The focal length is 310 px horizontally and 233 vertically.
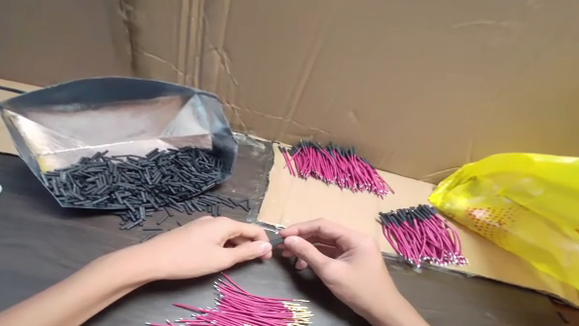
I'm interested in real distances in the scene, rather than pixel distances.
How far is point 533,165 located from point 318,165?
0.811 feet

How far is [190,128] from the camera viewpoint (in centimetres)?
40.4

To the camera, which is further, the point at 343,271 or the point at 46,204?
the point at 46,204

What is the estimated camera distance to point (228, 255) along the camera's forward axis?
9.56 inches

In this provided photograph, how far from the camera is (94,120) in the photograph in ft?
1.13

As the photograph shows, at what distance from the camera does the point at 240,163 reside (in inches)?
17.96

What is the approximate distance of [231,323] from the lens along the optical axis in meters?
0.22

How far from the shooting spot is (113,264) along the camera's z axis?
0.623 feet

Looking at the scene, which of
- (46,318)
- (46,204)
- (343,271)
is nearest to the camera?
(46,318)

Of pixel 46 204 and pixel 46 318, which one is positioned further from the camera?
pixel 46 204

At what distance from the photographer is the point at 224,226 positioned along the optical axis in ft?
0.85

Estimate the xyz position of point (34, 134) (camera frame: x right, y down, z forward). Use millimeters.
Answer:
(-258, -41, 304)

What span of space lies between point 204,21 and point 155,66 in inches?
3.82

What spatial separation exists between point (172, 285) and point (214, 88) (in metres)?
0.37

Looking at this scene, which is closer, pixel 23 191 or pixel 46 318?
pixel 46 318

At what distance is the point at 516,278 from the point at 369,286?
0.25 metres

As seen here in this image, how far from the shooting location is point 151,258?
204 mm

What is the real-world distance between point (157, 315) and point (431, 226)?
0.34 m

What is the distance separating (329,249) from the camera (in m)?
0.32

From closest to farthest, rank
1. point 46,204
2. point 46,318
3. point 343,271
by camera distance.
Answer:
point 46,318, point 343,271, point 46,204

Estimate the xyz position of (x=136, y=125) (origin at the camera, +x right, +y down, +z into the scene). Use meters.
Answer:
(-0.180, -0.056, 0.372)

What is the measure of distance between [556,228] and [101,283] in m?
0.50

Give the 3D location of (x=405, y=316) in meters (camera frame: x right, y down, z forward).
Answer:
(0.098, 0.167, 0.235)
